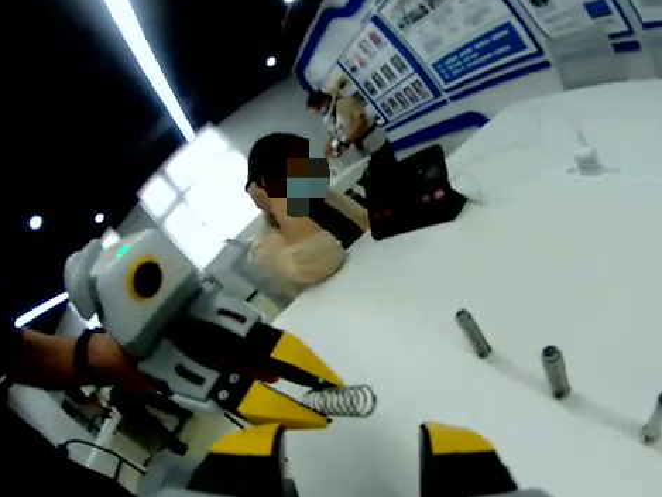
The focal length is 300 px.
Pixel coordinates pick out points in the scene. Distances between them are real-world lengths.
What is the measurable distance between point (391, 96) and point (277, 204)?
294.4 centimetres

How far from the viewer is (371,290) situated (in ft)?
1.650

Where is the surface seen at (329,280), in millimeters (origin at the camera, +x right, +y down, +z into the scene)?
(-3, 73, 679)

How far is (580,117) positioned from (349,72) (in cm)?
336.9

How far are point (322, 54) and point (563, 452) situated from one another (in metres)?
4.167

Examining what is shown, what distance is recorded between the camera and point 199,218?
4138 millimetres

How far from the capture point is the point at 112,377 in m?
0.189

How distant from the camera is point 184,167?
4003mm

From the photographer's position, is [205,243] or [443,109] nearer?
[443,109]

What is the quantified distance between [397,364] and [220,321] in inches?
8.54

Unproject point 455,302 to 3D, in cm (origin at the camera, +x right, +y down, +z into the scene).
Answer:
(14.9, 6.3, 32.9)

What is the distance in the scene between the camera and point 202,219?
415.9cm

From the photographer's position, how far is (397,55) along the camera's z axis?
2.467m

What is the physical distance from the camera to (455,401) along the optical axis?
8.72 inches

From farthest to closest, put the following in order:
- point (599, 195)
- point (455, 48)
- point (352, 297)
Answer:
point (455, 48), point (352, 297), point (599, 195)

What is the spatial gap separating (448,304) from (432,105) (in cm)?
296.2

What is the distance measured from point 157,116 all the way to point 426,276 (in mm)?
4179

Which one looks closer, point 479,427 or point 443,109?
point 479,427

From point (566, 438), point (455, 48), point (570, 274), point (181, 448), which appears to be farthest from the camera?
point (181, 448)

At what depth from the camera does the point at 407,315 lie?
0.376 meters

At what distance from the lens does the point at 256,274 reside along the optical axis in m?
1.130

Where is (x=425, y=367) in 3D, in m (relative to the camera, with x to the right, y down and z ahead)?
(0.099, 0.124, 0.281)
